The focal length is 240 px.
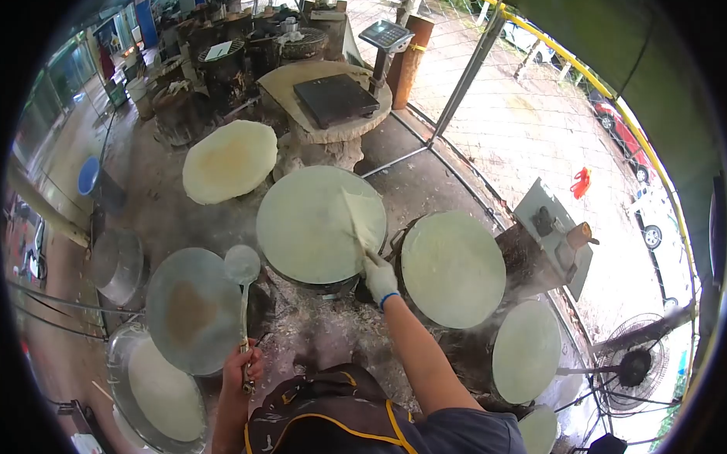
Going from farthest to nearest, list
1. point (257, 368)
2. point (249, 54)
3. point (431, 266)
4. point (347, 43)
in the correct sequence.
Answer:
1. point (347, 43)
2. point (249, 54)
3. point (431, 266)
4. point (257, 368)

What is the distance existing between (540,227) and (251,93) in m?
2.325

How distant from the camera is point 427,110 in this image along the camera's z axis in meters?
2.597

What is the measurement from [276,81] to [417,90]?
237.6 cm

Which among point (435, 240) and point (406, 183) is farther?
point (406, 183)

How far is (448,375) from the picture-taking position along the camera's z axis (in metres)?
0.309

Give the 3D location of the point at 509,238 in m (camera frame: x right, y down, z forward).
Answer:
(0.663, 0.049, 0.935)

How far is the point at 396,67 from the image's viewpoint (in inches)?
78.49

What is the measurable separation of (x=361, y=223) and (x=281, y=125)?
1.763 meters

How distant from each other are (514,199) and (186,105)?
3.131 meters

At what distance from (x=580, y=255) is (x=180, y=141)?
285.9 centimetres

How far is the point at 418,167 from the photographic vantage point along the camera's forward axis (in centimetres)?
194.7

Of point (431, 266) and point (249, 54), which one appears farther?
point (249, 54)

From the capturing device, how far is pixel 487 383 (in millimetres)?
615

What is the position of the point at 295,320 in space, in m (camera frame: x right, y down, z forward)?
(-0.409, 0.559, 1.315)

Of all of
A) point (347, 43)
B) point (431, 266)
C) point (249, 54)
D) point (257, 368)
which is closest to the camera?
point (257, 368)

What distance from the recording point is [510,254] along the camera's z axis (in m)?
0.889

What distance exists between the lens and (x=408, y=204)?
177.8 cm

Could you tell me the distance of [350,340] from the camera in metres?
1.299

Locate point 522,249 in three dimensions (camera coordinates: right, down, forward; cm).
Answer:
(66.1, 9.1, 82.9)

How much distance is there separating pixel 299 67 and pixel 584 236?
72.25 inches

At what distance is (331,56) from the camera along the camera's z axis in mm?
1996
